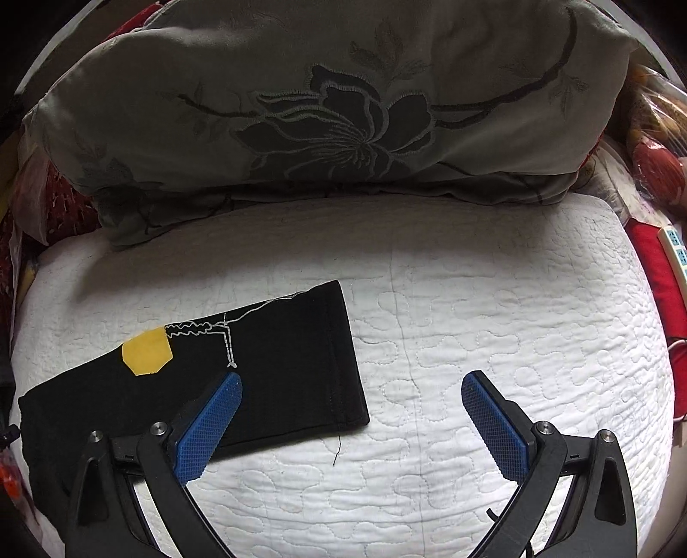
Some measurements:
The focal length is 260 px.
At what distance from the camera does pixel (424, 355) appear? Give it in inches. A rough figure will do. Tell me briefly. Around 7 in.
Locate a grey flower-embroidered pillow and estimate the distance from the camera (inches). (335, 107), 6 in
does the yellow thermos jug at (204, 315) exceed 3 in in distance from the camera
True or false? I can't answer that: there isn't a yellow thermos jug in the photo.
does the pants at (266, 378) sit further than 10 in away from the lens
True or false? False.
